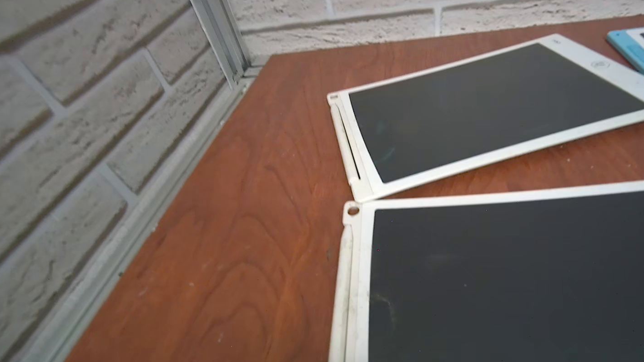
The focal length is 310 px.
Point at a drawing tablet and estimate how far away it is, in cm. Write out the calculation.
Location: (426, 125)
Endpoints: (341, 149), (625, 68)
Size in pixels = sqrt((625 - 341)^2 + (149 - 68)^2) = 295 px
True size: about 24.8 cm
Distance from the camera = focal length * true size / size in pixels = 310 * 24.8 / 295 = 26.1 cm
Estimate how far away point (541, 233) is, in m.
0.178
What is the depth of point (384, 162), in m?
0.239
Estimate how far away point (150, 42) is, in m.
0.326
